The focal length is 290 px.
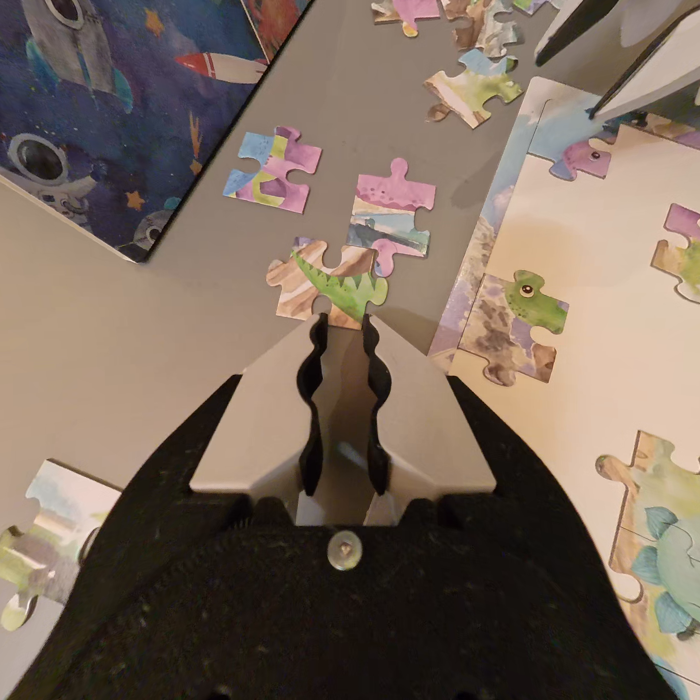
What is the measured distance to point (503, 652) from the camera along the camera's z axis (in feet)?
0.13

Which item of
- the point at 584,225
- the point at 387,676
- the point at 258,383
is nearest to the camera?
the point at 387,676

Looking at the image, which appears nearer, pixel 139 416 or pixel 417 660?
pixel 417 660

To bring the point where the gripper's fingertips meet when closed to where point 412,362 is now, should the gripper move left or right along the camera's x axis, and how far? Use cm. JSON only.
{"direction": "right", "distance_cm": 2.2}

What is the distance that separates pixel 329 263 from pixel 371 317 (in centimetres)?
4.9

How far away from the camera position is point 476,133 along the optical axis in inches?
7.11

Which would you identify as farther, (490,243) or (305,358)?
(490,243)

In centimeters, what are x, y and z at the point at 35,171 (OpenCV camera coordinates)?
(-11.9, -6.7, 11.1)

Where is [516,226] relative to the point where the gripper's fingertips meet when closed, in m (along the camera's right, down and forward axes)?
(0.094, -0.056, 0.014)

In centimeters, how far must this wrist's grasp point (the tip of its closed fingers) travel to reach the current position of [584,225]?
14.6

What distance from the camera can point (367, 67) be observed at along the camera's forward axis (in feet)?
0.62

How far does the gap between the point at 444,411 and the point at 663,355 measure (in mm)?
152

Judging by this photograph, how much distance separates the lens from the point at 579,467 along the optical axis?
0.14 metres

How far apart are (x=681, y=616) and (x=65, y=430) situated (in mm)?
288

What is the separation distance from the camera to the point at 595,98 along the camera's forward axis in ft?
0.61

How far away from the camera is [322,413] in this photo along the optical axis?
0.471 feet

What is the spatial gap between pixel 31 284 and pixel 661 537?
1.087 ft

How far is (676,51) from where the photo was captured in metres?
0.10

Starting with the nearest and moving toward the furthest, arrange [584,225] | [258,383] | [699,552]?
[258,383] < [699,552] < [584,225]

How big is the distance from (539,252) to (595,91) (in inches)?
4.93

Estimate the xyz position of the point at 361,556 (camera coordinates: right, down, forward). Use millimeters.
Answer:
(2, 36, 51)

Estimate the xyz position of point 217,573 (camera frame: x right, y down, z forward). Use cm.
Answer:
(-2.1, 3.6, 4.7)

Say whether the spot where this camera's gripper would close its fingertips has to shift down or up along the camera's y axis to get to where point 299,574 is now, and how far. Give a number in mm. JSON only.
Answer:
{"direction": "down", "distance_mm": 50}

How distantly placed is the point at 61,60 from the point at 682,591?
0.33 metres

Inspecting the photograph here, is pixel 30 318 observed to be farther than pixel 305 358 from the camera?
Yes

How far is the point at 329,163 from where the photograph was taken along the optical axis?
0.17 meters

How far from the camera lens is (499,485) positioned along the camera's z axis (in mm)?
65
